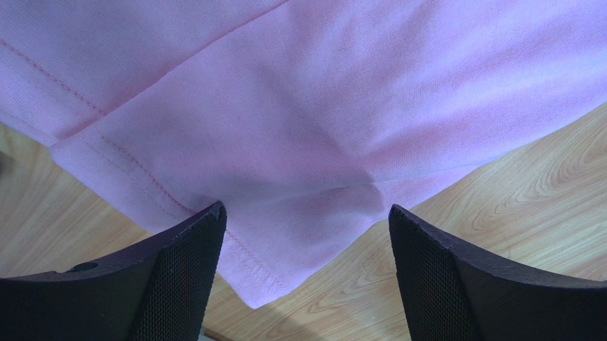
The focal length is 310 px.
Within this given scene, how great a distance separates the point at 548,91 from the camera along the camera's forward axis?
13.8cm

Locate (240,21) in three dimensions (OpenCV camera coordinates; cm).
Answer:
(-2.4, -5.5, 11.0)

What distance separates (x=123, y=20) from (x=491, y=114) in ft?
0.507

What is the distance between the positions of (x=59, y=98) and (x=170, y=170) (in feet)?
0.159

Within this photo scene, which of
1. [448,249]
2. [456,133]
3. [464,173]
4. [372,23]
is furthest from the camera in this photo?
[464,173]

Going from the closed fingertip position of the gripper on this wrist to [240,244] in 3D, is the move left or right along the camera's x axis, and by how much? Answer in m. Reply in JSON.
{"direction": "left", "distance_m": 0.036}

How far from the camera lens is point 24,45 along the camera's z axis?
0.105 m

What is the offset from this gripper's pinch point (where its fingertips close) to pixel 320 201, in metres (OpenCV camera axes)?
(0.007, -0.005, 0.008)

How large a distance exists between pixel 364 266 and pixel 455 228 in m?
0.063

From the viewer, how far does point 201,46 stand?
11.3 centimetres

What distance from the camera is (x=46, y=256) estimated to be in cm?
16.0

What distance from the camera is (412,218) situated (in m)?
0.123

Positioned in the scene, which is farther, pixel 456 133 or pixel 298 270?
pixel 298 270

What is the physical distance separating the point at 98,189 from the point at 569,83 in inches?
8.54

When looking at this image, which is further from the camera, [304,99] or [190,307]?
[304,99]

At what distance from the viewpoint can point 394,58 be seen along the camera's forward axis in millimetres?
121

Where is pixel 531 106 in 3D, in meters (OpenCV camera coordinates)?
(0.104, -0.031, 0.141)

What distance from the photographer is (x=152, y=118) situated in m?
0.123

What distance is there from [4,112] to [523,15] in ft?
0.663

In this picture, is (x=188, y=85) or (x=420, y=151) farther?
(x=420, y=151)

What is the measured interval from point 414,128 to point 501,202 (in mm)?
93

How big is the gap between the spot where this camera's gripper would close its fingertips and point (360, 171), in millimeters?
32

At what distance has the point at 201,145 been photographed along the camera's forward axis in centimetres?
13.3

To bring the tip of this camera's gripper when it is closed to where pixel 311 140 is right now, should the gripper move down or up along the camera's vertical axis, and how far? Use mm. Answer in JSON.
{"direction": "up", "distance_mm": 34}

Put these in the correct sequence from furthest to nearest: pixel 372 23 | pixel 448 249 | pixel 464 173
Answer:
pixel 464 173 → pixel 372 23 → pixel 448 249

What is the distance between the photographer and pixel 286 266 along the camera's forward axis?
0.587 ft

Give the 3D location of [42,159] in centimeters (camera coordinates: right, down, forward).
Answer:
(-11.2, -0.6, 12.9)
